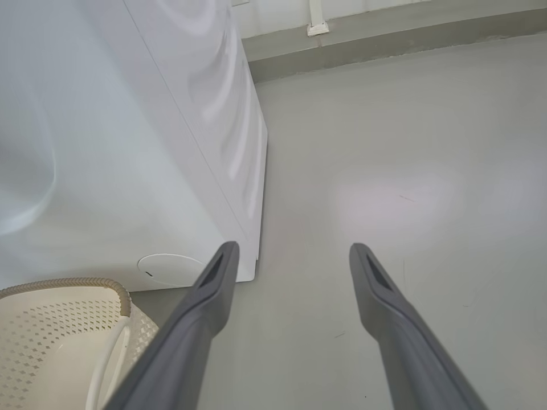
Question: Would you say the spot at (371, 359) is behind the spot at (246, 187), depth-wise, from the camera's view? Return a boolean.
Answer: false

Question: Given 55 cm, is the spot at (309, 360) nearer the camera than that? Return a boolean.
Answer: true

Question: Give an estimate of the distance between the spot at (371, 359) and the spot at (185, 87). Measure in centimeters.
Answer: 36.7

Question: What distance separates the spot at (243, 118) from the camera (centimeters)?
Answer: 46.8

Question: Need depth of the spot at (185, 87) from the camera. Measure in centimeters.
Answer: 27.6

Question: What's the camera's distance to the spot at (245, 234) (centimeters)?
Answer: 40.6

Question: Guess how far the spot at (364, 383) is from the lens. Measure in centimeters.
Answer: 31.5

